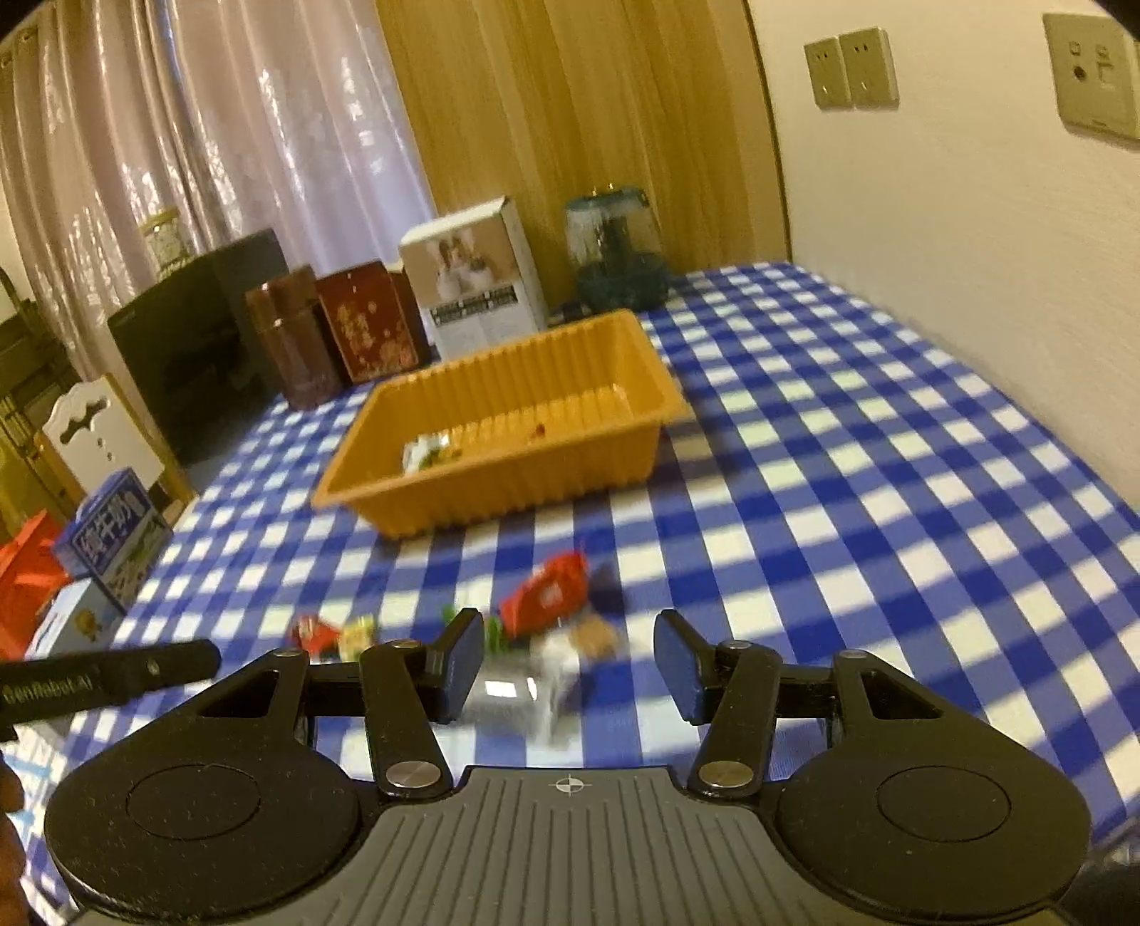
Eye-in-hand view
Query: Let me know the depth of the red bar.
1) 424 millimetres 2) 291 millimetres
Result: 2)
Query: From where this photo was taken, how far away is the orange tray?
1) 94 millimetres 2) 150 millimetres 3) 240 millimetres 4) 383 millimetres
Result: 4)
Query: Teleop here, how wide is the red bar so I can set the jaws?
1) 28 millimetres 2) 5 millimetres 3) 16 millimetres 4) 9 millimetres
Result: 1)
Query: Quick one: depth of the blue milk carton?
1) 726 millimetres 2) 490 millimetres 3) 331 millimetres 4) 1075 millimetres
Result: 1)
Query: how long is the red bar
1) 55 millimetres 2) 27 millimetres
Result: 1)
